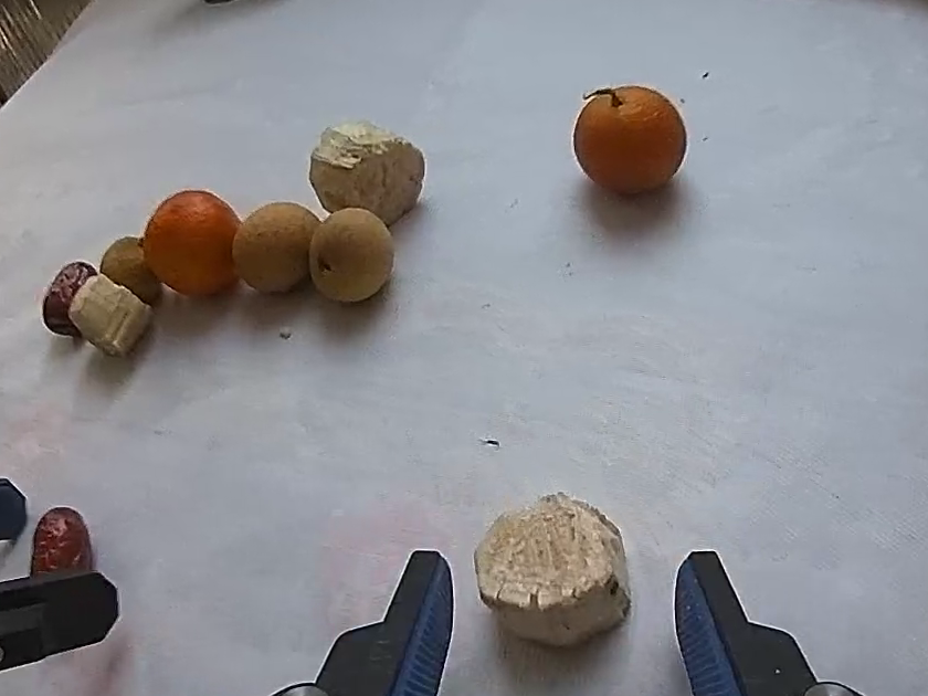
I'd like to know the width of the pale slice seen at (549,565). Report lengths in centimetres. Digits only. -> 2.8
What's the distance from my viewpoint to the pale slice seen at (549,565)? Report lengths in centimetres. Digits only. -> 12.3
